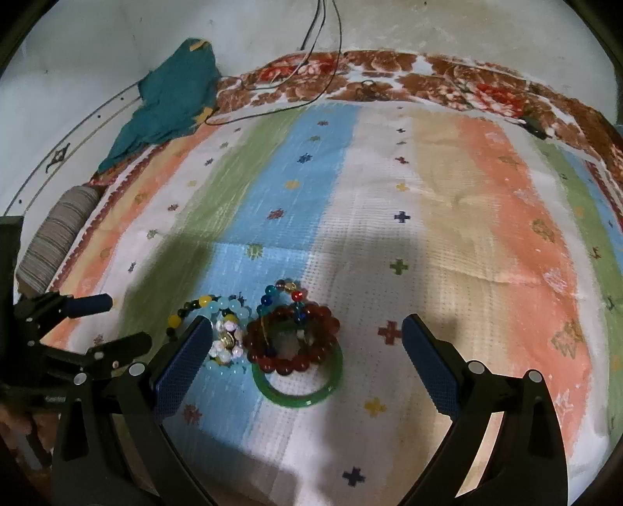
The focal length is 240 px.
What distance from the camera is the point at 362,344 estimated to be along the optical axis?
0.170 m

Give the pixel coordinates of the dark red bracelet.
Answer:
[292, 339]

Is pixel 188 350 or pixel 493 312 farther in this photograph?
pixel 493 312

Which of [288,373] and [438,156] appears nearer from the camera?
[288,373]

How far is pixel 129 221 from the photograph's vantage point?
13.51 inches

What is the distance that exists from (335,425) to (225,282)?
0.168 m

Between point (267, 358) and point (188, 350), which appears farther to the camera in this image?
point (267, 358)

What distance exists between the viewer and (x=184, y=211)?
1.038 ft

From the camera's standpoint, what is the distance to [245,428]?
145 mm

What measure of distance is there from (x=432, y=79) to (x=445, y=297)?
1.967 feet

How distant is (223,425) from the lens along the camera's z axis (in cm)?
14.8

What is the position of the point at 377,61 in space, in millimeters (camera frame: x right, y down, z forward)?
(197, -574, 520)

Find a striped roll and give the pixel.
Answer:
[55,238]

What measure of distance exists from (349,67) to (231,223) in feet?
2.073

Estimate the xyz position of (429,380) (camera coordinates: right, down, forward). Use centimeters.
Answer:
(4.6, 4.9, 7.6)

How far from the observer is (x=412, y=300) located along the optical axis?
0.180m

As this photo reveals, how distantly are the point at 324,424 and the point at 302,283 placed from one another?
0.399ft

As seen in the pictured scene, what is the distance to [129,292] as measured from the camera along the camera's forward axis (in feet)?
0.799

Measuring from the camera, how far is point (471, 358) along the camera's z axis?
0.462ft
